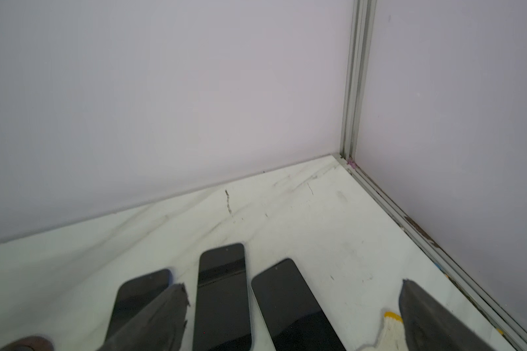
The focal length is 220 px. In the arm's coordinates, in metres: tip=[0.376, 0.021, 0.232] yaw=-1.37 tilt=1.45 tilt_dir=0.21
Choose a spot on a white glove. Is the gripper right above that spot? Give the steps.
White glove: pixel (381, 348)
Where the gripper would land: below the picture
Error right in the picture: about 0.092 m
Error up in the picture: about 0.054 m
Picture right, in the arm's axes = (cos(yaw), sin(yaw)) = (cos(-1.37), sin(-1.37)) = (0.199, -0.980)
Picture up, in the arm's axes = (-sin(yaw), cos(yaw)) = (0.980, 0.199)
Move = error right * picture right + error up * picture up = 0.092 * (0.199, -0.980) + 0.054 * (0.980, 0.199) = (0.071, -0.079) m
Target = tip + move = (0.376, 0.021) + (0.071, -0.079) = (0.447, -0.058) m
Length of the move = sqrt(0.071^2 + (-0.079)^2) = 0.106 m
Lined up (within 0.02 m)? 0.106 >= 0.02, so no
